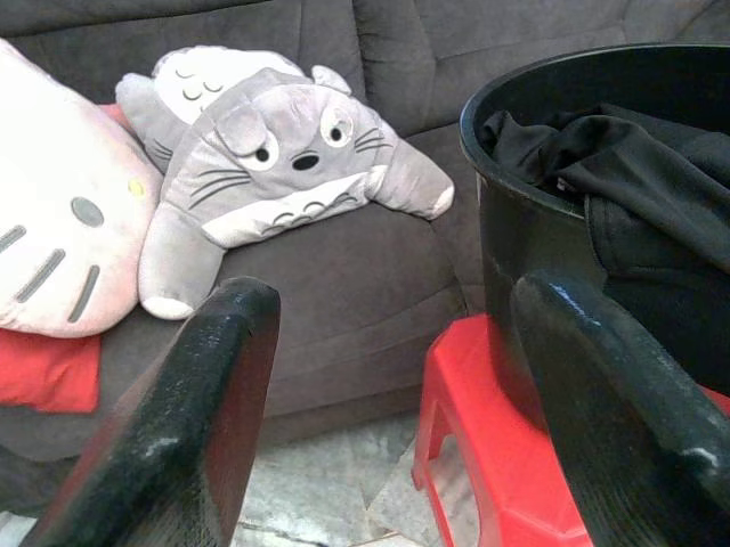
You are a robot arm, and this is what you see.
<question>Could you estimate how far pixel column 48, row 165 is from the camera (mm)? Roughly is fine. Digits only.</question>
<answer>555</answer>
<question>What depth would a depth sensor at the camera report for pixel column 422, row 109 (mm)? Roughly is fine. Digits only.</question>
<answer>973</answer>
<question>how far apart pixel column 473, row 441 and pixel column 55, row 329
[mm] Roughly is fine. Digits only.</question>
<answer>485</answer>
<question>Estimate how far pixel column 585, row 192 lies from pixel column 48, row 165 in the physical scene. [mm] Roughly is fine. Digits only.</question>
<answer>594</answer>
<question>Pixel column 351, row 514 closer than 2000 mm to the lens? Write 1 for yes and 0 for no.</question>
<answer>1</answer>
